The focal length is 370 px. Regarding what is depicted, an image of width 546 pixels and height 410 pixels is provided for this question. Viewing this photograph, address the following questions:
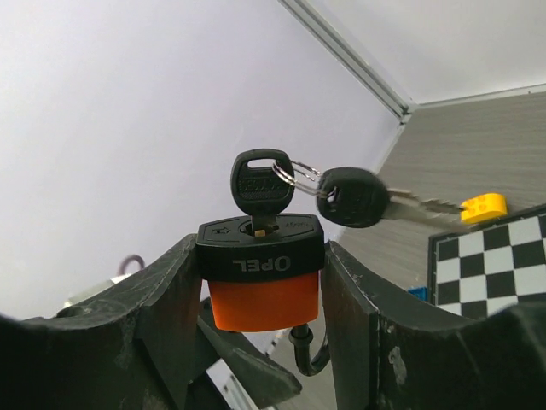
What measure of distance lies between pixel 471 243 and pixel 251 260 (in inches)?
19.87

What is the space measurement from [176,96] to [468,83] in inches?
22.75

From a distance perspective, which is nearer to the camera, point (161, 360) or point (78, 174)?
point (161, 360)

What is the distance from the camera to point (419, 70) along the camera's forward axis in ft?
2.554

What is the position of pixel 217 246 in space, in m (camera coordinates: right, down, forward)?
(-0.019, 0.015, 0.130)

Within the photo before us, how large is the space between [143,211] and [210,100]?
0.859 feet

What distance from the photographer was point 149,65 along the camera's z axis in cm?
69.8

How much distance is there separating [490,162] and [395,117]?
37.1 centimetres

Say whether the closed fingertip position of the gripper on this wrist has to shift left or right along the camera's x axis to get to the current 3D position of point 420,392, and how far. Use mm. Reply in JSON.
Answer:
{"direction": "right", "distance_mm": 27}

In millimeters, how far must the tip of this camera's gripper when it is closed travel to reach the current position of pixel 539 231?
469

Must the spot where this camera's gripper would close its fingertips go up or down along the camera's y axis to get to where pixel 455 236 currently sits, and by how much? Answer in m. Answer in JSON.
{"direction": "down", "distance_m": 0.030}

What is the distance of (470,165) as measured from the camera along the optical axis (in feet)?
2.107

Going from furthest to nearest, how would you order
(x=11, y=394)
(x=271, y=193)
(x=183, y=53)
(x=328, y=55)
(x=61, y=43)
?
1. (x=328, y=55)
2. (x=183, y=53)
3. (x=61, y=43)
4. (x=271, y=193)
5. (x=11, y=394)

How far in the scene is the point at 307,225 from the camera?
0.138m

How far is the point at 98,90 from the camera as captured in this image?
670 millimetres

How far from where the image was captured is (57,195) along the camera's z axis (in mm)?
667

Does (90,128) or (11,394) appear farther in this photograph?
(90,128)

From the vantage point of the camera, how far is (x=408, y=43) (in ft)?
2.379

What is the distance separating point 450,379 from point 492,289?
19.99 inches

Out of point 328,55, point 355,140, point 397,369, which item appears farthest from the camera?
point 355,140

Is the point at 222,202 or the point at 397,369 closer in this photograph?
the point at 397,369

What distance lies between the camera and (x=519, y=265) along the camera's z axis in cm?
46.5

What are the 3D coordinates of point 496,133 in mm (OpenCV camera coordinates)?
(387, -123, 636)

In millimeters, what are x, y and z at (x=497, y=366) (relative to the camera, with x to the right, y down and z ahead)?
(23, 17, 38)

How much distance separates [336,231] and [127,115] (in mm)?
509

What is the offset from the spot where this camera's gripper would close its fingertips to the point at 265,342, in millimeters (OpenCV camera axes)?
(-13, 301, 705)

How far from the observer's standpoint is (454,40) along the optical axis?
0.654 meters
